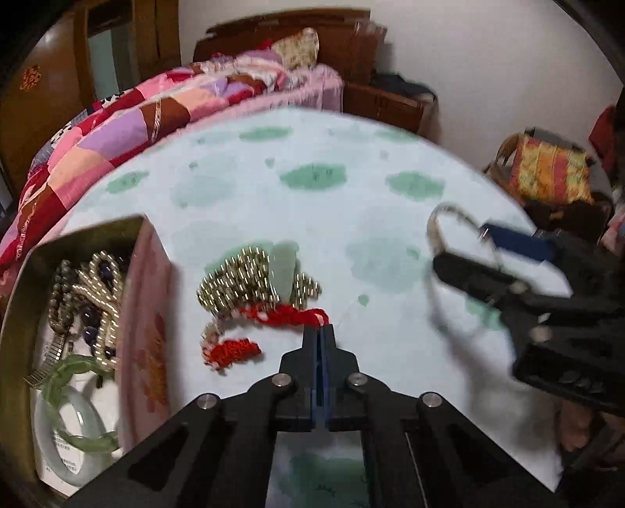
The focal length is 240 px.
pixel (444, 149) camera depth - 145.9 cm.
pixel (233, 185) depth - 21.2 cm.
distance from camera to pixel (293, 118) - 30.5 cm.
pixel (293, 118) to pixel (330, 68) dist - 144.8 cm.
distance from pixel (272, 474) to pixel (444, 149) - 197.1 cm.
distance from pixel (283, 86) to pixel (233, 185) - 113.1 cm.
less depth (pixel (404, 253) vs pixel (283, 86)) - Pixel (404, 253).
